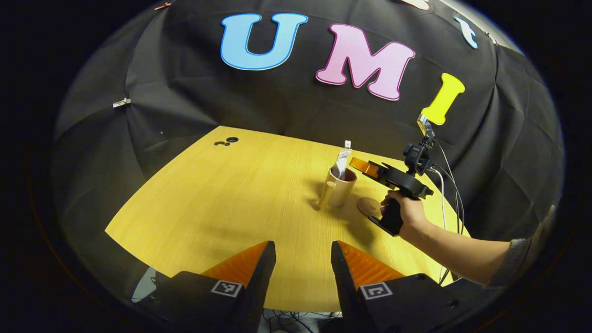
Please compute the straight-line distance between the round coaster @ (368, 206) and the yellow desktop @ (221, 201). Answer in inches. Approximately 16.2 inches.
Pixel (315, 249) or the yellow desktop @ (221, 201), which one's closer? Pixel (315, 249) is in front.
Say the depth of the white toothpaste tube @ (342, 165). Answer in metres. Estimated at 0.437 metres.
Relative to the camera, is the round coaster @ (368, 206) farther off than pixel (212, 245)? yes
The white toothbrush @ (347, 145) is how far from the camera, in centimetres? The white toothbrush @ (347, 145) sits about 44.2 centimetres away.
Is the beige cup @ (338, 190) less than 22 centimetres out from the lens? no
